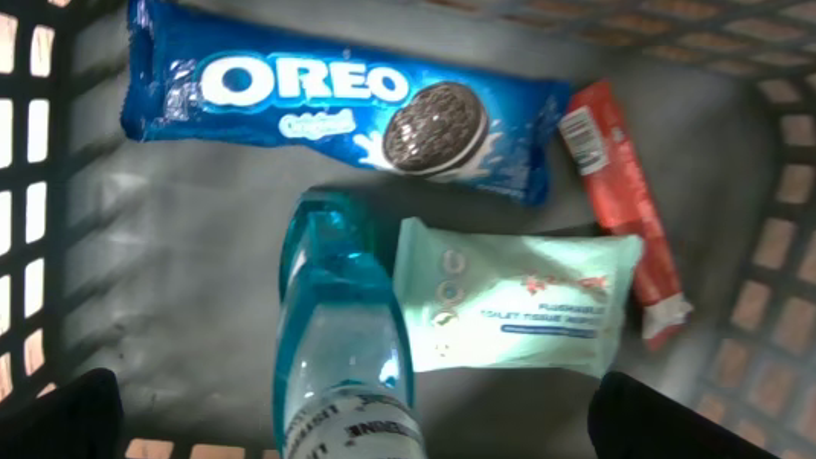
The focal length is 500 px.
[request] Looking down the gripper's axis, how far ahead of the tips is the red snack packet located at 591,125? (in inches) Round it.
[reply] Depth-wise, along the approach, the red snack packet located at 591,125 lies in front of the fingers by 7 in.
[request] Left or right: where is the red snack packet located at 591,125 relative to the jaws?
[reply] With the gripper as reference, the red snack packet located at 591,125 sits to the right.
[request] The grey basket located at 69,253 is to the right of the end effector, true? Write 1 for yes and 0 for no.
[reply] 0
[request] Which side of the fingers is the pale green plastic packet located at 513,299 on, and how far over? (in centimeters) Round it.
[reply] Measured left/right from the fingertips, the pale green plastic packet located at 513,299 sits 8 cm right.
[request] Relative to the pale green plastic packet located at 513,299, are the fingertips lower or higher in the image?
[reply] The fingertips are lower in the image.
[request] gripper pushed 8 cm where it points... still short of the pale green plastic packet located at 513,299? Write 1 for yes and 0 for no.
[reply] 1
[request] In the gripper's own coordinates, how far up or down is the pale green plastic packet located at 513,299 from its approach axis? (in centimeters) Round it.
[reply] The gripper's vertical error to the pale green plastic packet located at 513,299, expressed in its own frame, is 7 cm down.
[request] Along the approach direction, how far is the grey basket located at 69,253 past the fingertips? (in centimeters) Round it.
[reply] Looking down the gripper's axis, the fingertips are behind the grey basket located at 69,253 by 13 cm.
